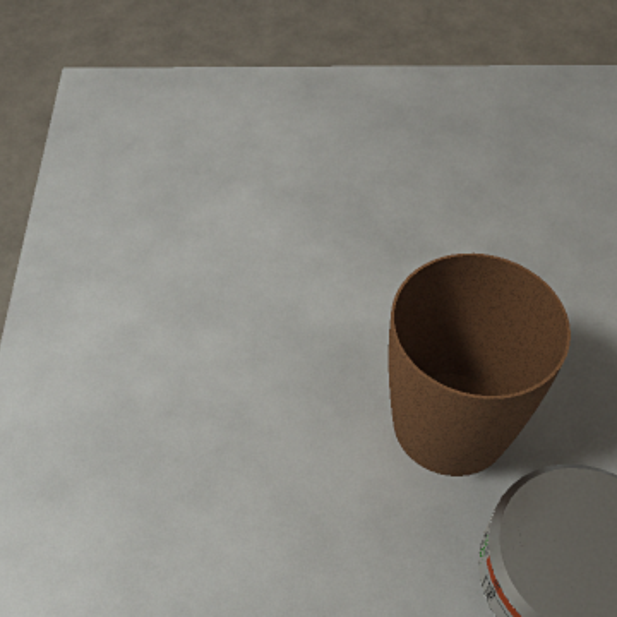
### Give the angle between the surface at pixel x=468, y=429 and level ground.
86 degrees.

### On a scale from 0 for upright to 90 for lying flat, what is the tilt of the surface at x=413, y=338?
6 degrees.

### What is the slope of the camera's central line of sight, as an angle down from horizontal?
54 degrees.

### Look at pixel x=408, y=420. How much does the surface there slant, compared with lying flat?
83 degrees.

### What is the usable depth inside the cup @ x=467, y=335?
89 mm.

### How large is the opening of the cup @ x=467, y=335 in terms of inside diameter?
75 mm.

